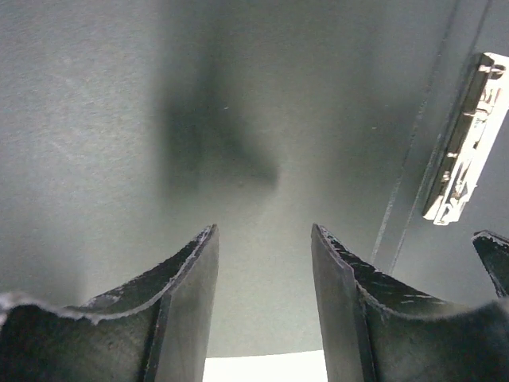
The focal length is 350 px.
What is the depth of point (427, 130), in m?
0.196
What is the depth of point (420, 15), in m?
0.169
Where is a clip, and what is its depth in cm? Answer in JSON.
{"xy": [468, 139], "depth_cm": 19.8}
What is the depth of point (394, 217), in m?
0.215
